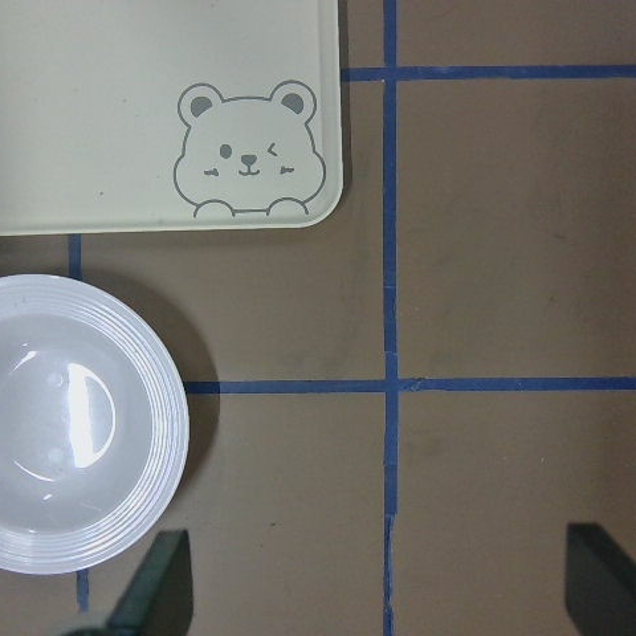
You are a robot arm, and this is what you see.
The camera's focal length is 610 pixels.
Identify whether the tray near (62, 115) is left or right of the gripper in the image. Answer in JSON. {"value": "left"}
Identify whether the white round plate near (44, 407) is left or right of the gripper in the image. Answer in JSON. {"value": "left"}
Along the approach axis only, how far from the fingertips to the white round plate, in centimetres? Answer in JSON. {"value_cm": 31.7}
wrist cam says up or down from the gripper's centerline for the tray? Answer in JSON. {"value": "up"}
